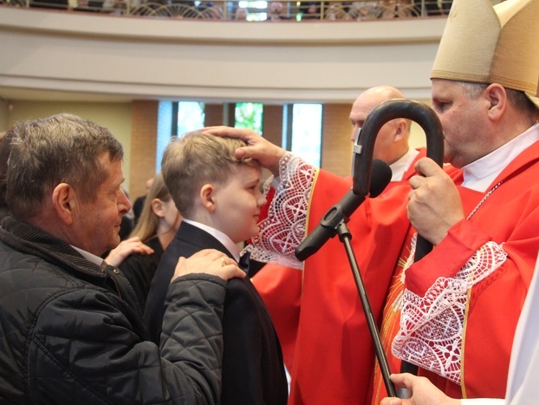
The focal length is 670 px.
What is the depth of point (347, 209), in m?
1.678
